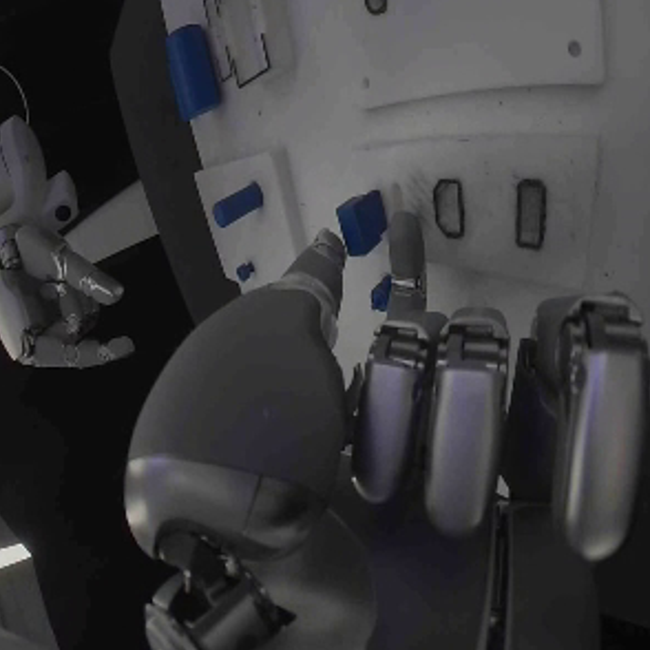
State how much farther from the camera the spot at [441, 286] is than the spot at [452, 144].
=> Around 49 millimetres, I think.
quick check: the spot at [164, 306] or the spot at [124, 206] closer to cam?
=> The nearer one is the spot at [124, 206].
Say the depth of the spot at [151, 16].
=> Maybe 260 millimetres.
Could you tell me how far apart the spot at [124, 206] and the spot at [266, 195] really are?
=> Looks like 1555 millimetres.
